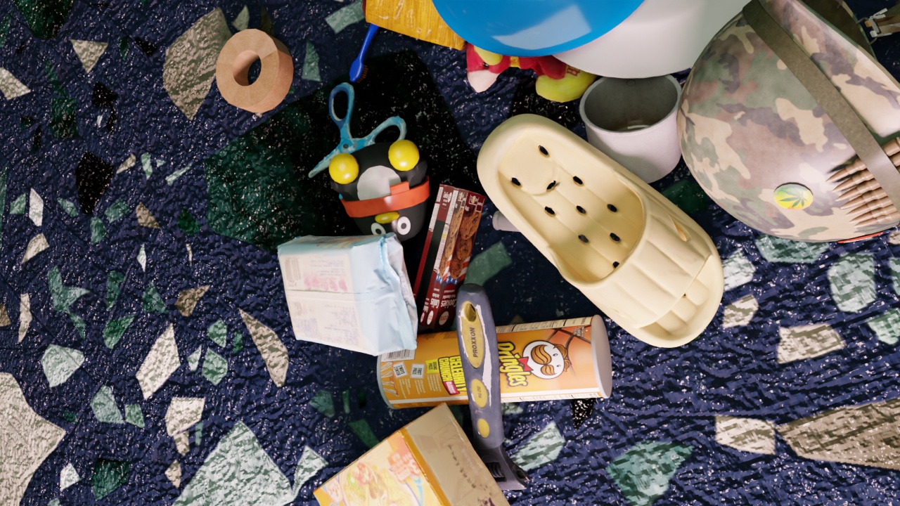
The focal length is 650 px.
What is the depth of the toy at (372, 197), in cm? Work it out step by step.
Edges: (331, 184), (429, 184)
Actual size ~ 10.1 cm
Size in the image = 429 - 331 = 98 px
Depth = focal length * actual size / size in the image = 650 * 10.1 / 98 = 67.0 cm
